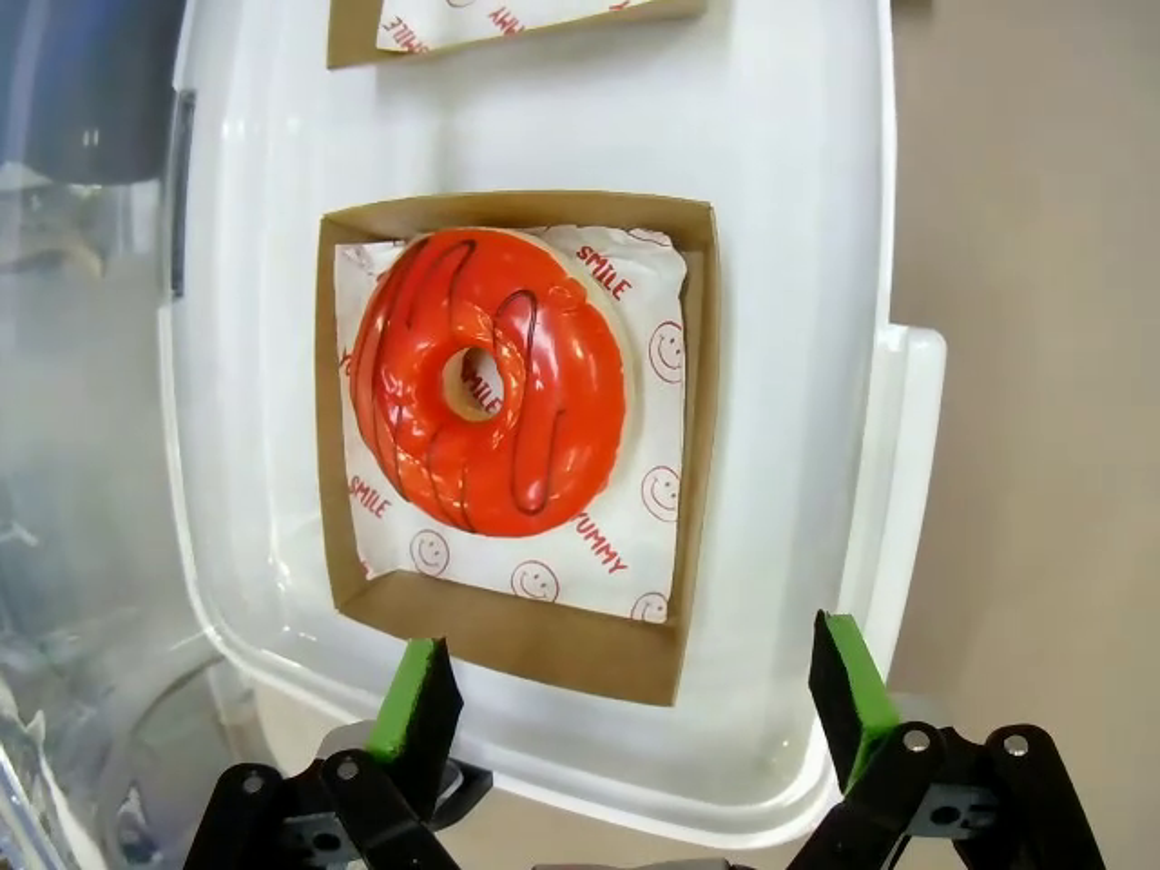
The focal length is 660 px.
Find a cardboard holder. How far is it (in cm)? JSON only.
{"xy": [553, 644], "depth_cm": 21.2}
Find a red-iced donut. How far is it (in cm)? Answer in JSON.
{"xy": [513, 472], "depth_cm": 18.2}
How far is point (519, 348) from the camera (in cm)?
17.3
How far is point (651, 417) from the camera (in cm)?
19.9
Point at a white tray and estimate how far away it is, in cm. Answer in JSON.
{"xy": [754, 109], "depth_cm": 16.9}
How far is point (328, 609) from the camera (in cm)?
28.0
